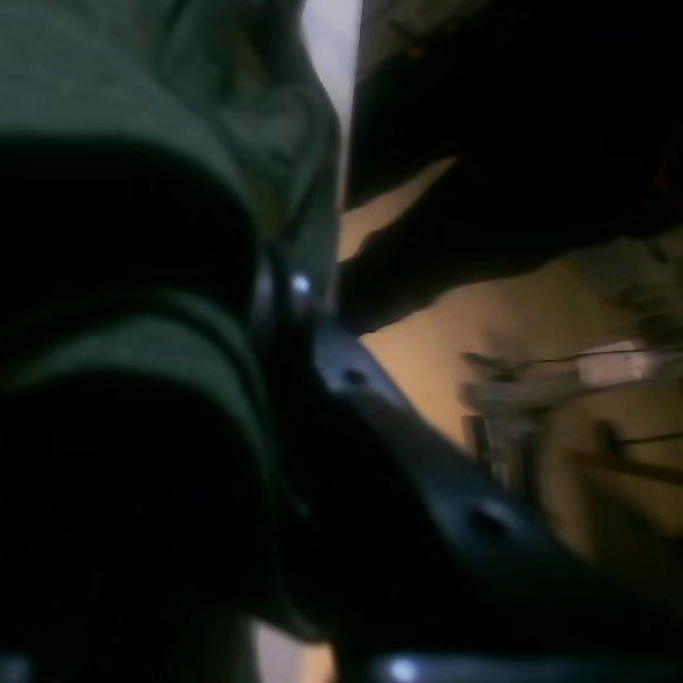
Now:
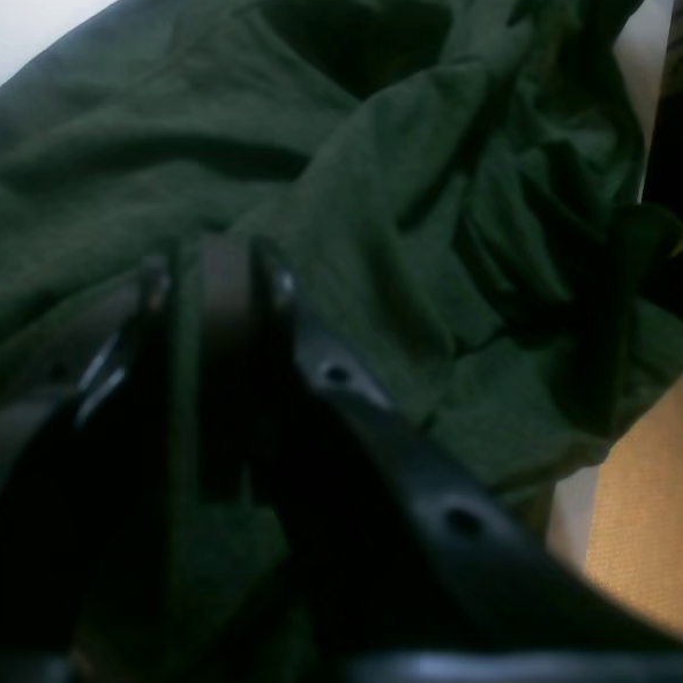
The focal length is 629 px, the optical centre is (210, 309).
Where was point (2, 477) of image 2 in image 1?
on the gripper
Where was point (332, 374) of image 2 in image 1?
on the gripper
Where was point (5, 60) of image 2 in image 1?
out of view
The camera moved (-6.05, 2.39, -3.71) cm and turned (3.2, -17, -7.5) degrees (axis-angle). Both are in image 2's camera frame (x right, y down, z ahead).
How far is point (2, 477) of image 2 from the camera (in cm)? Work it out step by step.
In image 1: it moves with the camera, so can't triangulate
Depth by eye: about 6.6 cm
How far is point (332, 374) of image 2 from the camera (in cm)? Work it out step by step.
In image 1: it moves with the camera, so can't triangulate
Depth by eye: about 8.5 cm
